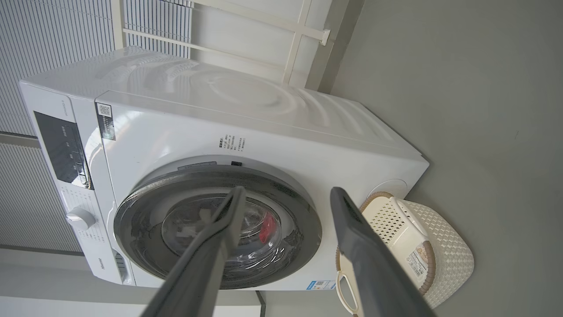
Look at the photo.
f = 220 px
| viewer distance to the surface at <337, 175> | 50 centimeters |
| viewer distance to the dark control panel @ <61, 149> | 40 centimeters |
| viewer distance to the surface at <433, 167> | 53 centimeters |
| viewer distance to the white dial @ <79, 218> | 47 centimeters |
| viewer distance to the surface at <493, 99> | 42 centimeters |
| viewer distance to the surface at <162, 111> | 38 centimeters |
